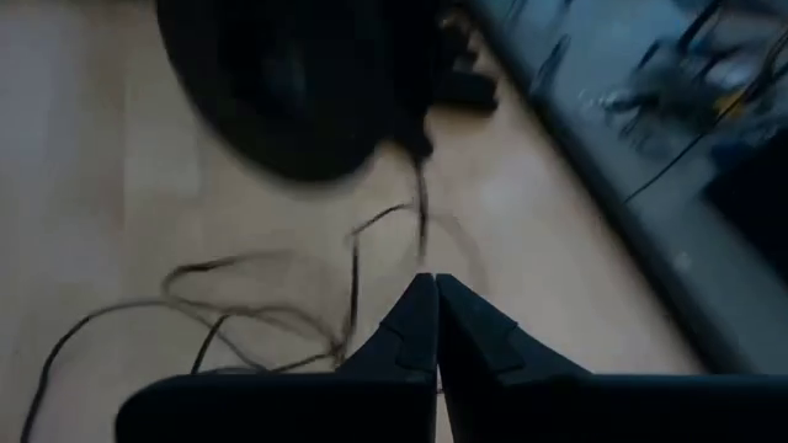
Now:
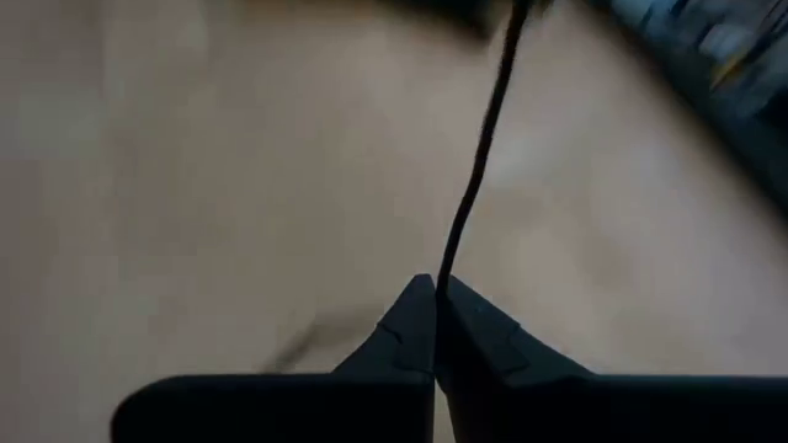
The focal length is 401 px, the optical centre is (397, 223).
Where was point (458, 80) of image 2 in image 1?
[396, 193]
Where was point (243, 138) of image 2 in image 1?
[216, 259]
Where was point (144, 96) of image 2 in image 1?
[147, 228]
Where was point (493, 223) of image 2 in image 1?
hidden
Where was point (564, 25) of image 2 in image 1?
[502, 128]
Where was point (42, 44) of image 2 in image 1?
[79, 190]
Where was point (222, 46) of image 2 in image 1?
[208, 178]
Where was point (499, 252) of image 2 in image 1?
hidden
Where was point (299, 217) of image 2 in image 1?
[252, 324]
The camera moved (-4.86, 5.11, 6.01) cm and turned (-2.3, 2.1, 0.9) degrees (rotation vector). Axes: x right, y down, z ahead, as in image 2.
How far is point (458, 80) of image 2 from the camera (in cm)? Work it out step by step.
In image 1: (396, 193)
Lens distortion: small
Corrected for the turn = (396, 193) rotated by (2.3, -2.1, -0.9) degrees = (381, 177)
Parallax in y = 177 − 80 = 97 px
Pixels from centre = 177 − 223 = -46 px
Depth = (focal length × move down − pixels from centre × move ahead) ÷ parallax = (401 × 5.11 − (-46) × 6.01) ÷ 97 = (2049.11 − (-276.46)) ÷ 97 = 2325.57 ÷ 97 = 24.0 cm
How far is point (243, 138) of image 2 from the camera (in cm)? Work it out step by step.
In image 1: (216, 259)
Lens distortion: small
Corrected for the turn = (216, 259) rotated by (2.3, -2.1, -0.9) degrees = (199, 246)
Parallax in y = 246 − 138 = 108 px
Pixels from centre = 246 − 223 = 23 px
Depth = (focal length × move down − pixels from centre × move ahead) ÷ parallax = (401 × 5.11 − 23 × 6.01) ÷ 108 = (2049.11 − 138.23) ÷ 108 = 1910.88 ÷ 108 = 17.7 cm
